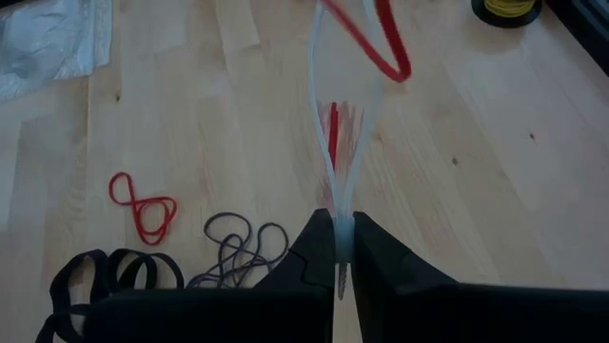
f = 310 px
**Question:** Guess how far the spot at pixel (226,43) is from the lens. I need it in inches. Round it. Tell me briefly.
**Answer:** It's 14 inches away.

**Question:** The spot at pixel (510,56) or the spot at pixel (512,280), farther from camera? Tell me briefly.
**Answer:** The spot at pixel (510,56) sits farther back.

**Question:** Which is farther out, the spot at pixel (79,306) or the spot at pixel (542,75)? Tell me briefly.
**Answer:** The spot at pixel (542,75).

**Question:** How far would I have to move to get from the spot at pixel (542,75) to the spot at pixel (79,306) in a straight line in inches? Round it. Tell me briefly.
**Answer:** I'd say 18 inches.

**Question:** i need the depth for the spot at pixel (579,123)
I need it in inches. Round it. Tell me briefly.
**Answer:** Close to 11 inches.

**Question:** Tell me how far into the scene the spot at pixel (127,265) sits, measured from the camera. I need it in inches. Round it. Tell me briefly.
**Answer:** Roughly 11 inches from the viewpoint.

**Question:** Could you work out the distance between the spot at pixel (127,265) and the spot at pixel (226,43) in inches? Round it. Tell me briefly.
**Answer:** That's roughly 10 inches.

